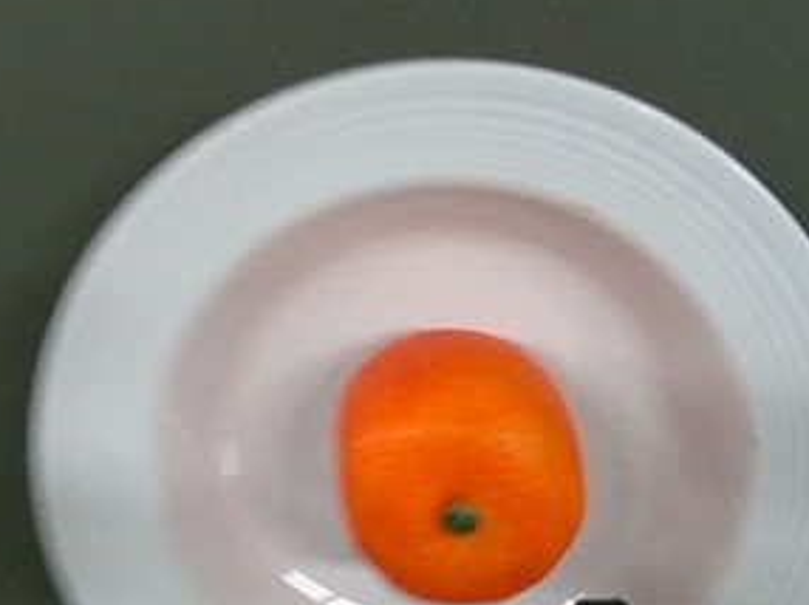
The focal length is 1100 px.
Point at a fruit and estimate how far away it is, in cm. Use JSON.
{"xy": [459, 453], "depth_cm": 25.5}
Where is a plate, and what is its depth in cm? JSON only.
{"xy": [377, 204], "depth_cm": 28.4}
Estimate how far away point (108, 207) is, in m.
0.307
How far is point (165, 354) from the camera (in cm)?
29.2
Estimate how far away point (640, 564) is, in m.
0.302
